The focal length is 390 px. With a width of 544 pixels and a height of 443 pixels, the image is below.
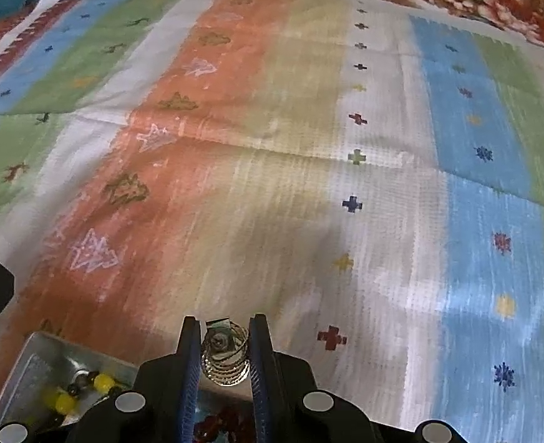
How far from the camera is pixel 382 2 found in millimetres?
574

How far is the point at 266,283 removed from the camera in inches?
10.63

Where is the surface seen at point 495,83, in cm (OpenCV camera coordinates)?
(31.5, -19.3, 44.7)

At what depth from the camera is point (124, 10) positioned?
0.545 m

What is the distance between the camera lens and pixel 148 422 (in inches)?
2.76

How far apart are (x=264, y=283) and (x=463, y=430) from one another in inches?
6.91

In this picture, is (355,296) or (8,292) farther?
(355,296)

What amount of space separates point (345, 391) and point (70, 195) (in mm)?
273

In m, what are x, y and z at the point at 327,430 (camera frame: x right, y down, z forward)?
(0.012, 0.042, 0.069)

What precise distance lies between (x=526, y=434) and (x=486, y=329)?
8.9 cm

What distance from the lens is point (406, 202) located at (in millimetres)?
311

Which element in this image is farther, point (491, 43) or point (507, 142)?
point (491, 43)

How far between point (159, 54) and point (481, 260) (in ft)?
1.416

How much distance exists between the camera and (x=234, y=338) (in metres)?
0.116

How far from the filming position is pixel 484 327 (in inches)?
9.88

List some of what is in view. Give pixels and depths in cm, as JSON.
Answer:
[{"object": "silver ornate earring", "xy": [224, 356], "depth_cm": 11.4}]

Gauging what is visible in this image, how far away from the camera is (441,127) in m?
0.376

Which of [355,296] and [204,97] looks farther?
[204,97]
